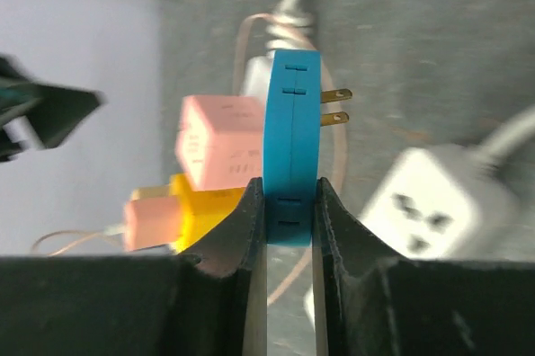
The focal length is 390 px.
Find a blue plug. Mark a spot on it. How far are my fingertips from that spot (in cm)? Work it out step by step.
Where the fingertips would meet: pixel (292, 185), depth ≈ 15.0 cm
Blue plug: pixel (290, 140), depth ≈ 11.2 cm
Forward = object depth − fingertip depth = 11.2 − 15.0 = -3.8 cm
Right of the fingertips ≈ 0.0 cm
Down from the fingertips ≈ -1.7 cm
Total distance = √(forward² + right² + down²) = √((-3.8)² + 0.0² + (-1.7)²) = 4.2 cm
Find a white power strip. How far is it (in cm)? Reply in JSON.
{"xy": [439, 212], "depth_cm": 18.5}
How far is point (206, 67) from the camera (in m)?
0.536
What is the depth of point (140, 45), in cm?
80.9
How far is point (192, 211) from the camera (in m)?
0.335
